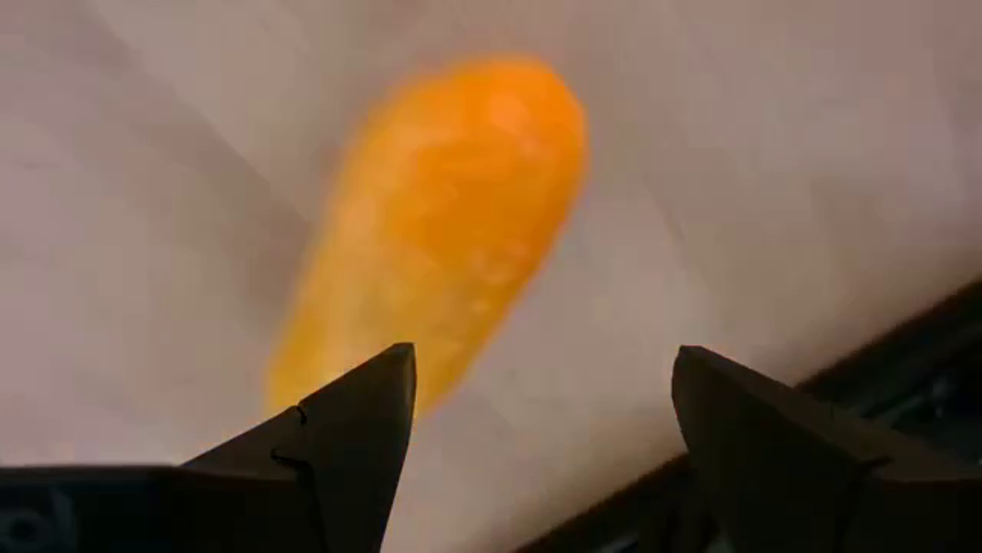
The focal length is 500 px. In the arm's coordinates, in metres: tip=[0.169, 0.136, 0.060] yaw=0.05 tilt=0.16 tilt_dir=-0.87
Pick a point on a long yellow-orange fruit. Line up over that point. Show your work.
Long yellow-orange fruit: pixel (438, 231)
Going straight down, the gripper lands at: (514, 270)
Error right in the picture ≈ -0.021 m
Error up in the picture ≈ 0.014 m
Picture right, in the arm's axes = (cos(yaw), sin(yaw)) = (cos(0.05), sin(0.05)) = (0.999, 0.050)
Picture up, in the arm's axes = (-sin(yaw), cos(yaw)) = (-0.050, 0.999)
Move = error right * picture right + error up * picture up = -0.021 * (0.999, 0.050) + 0.014 * (-0.050, 0.999) = (-0.022, 0.013) m
New position = tip + move = (0.169, 0.136) + (-0.022, 0.013) = (0.147, 0.149) m
Distance to move = sqrt((-0.022)^2 + 0.013^2) = 0.026 m
Lined up to begin with (within 0.02 m)? 0.026 >= 0.02, so no
